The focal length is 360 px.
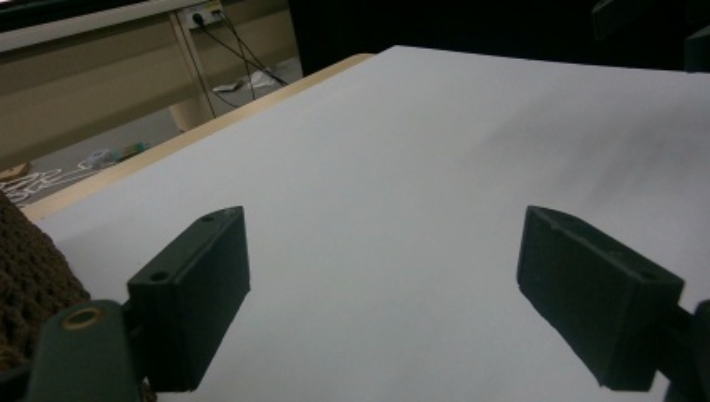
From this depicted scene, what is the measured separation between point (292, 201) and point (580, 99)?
1.161ft

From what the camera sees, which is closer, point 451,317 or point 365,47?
point 451,317

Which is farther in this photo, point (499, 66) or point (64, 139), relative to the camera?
point (64, 139)

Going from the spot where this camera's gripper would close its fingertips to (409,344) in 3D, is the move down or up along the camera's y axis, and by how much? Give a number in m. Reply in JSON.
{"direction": "down", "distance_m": 0.076}

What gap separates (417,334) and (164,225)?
250 mm

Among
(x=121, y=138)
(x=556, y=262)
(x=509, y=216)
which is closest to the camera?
(x=556, y=262)

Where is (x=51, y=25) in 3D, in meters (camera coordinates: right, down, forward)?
(-0.965, -0.555, 1.143)

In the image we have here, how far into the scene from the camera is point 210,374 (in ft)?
0.697

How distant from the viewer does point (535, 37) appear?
91.3 centimetres

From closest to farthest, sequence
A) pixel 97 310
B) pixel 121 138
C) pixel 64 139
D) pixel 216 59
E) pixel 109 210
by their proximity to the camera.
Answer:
1. pixel 97 310
2. pixel 109 210
3. pixel 64 139
4. pixel 216 59
5. pixel 121 138

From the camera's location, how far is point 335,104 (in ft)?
1.630

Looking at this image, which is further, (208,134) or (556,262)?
(208,134)

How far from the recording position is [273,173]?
1.245 feet

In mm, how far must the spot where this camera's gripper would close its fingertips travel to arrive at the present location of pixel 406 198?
208

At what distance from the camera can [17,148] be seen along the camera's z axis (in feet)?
4.111

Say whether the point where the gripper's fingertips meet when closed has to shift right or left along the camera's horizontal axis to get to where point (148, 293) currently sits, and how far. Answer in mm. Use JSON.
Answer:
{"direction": "left", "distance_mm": 47}

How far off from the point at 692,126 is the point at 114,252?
1.805 feet

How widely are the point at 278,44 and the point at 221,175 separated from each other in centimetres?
149.2

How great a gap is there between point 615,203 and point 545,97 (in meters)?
0.202

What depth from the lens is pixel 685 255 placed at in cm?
23.4

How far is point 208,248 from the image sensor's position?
0.078 metres

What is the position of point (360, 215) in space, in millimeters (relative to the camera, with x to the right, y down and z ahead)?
(4, 12, 308)

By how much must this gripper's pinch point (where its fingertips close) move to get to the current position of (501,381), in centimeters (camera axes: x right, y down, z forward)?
(6.7, 8.7, 7.5)

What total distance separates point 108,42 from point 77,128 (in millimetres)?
333

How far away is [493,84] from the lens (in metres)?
0.483

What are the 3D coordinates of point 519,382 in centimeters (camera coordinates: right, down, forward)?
(8.5, 9.4, 18.7)

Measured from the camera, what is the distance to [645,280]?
0.211 feet
